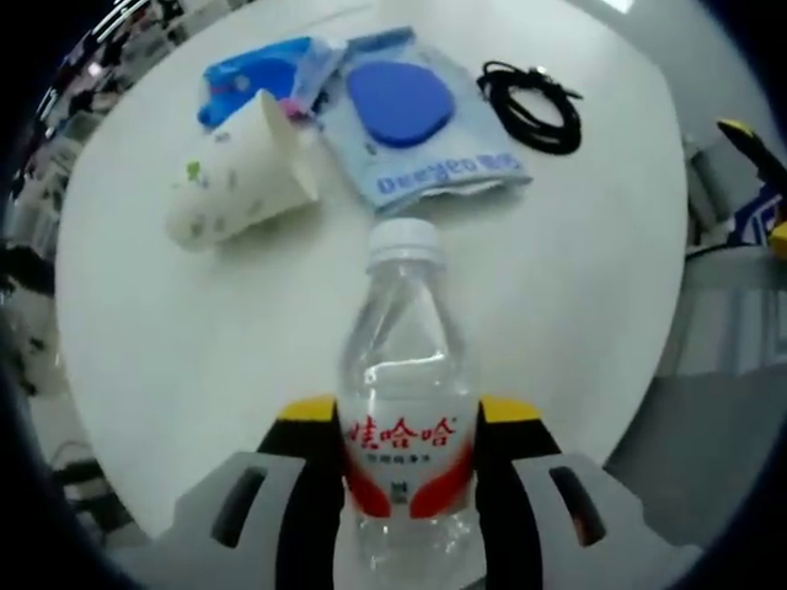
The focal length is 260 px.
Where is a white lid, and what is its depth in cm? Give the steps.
Location: (406, 239)
Edges: (369, 243), (439, 240)
Size in pixels = √((439 - 369)² + (243 - 240)²) = 70 px
Actual size ≈ 2.9 cm
Distance from the camera = focal length × actual size / size in pixels = 260 × 2.9 / 70 = 10.8 cm
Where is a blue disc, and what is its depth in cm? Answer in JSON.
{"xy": [402, 103], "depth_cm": 15.2}
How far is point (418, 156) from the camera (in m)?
0.145
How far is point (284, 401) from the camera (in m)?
0.122
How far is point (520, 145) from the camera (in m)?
0.165
